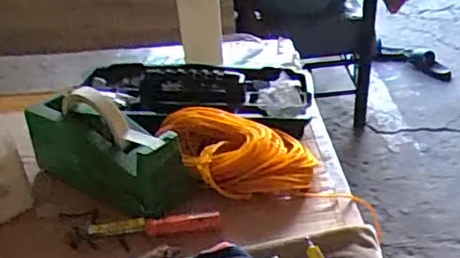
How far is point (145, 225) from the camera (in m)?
0.663
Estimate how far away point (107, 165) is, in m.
0.674
